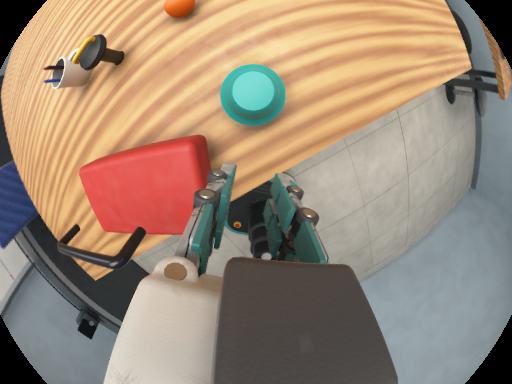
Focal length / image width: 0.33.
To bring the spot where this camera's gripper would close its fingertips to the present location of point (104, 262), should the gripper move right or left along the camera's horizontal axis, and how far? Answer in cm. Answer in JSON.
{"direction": "left", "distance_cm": 16.5}

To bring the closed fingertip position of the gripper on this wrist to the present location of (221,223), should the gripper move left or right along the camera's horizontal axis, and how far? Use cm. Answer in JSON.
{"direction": "left", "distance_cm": 2.0}

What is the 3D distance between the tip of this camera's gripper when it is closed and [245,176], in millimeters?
205

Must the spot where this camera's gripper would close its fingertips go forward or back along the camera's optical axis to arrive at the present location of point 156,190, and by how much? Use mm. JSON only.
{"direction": "forward", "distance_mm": 110}

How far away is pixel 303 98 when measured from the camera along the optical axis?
0.280 meters

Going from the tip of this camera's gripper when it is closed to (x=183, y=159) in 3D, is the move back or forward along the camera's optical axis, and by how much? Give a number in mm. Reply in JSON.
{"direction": "forward", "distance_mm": 89}

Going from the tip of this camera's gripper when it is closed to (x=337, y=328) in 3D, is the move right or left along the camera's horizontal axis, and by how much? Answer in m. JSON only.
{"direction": "right", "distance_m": 0.018}

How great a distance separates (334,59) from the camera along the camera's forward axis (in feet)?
0.786

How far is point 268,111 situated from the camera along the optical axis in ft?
0.753

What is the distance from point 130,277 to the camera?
1458 mm

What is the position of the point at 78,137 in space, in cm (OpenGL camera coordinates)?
(-49.9, 15.3, -27.5)

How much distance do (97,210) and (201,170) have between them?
29.5 centimetres

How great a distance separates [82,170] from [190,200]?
280 millimetres

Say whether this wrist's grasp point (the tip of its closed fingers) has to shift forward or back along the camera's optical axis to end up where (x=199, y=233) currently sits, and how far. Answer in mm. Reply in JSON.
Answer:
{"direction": "back", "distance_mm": 82}

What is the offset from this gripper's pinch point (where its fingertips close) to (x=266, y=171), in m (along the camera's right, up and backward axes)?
(0.026, 0.050, -0.197)

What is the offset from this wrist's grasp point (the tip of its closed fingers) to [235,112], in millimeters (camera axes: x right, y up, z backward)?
(-27, 131, -95)

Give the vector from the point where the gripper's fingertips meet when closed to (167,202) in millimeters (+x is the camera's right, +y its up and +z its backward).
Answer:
(-150, -10, -121)

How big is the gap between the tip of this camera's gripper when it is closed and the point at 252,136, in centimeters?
19.9

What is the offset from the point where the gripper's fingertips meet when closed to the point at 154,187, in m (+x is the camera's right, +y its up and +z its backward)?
(-0.169, 0.016, -0.108)

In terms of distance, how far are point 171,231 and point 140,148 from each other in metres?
0.169
